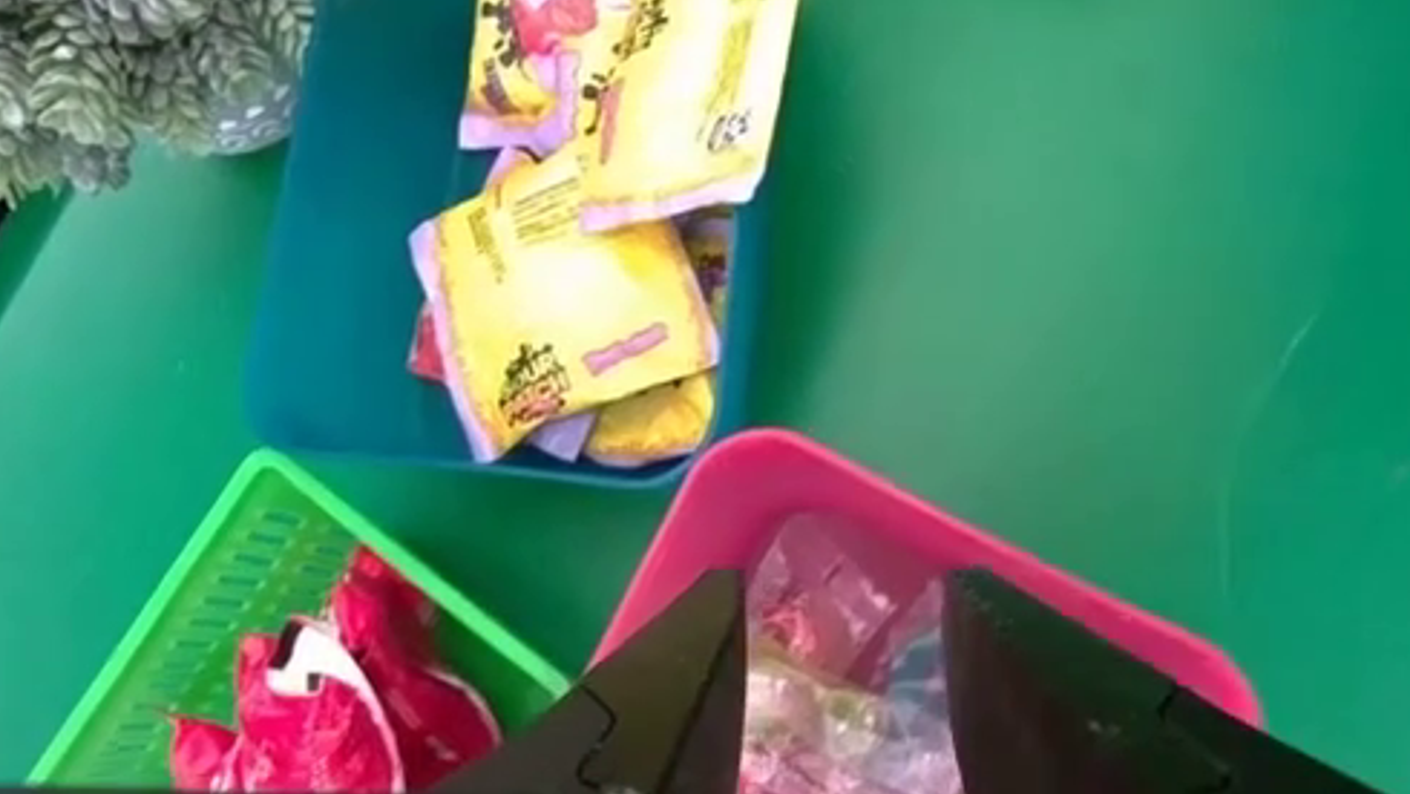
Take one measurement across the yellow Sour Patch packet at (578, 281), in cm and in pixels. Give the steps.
True size ≈ 7.7 cm
Edge pixels: (438, 341), (676, 240)
Apparent size = √((676 - 438)² + (341 - 240)²) = 259 px
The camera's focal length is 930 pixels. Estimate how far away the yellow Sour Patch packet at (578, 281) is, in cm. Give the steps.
Depth = focal length · true size / apparent size = 930 · 7.7 / 259 = 27.6 cm
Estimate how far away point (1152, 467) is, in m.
0.252
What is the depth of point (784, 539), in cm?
25.4
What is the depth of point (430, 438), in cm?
29.0
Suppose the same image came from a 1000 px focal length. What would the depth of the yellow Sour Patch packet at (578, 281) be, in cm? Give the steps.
Depth = focal length · true size / apparent size = 1000 · 7.7 / 259 = 29.7 cm
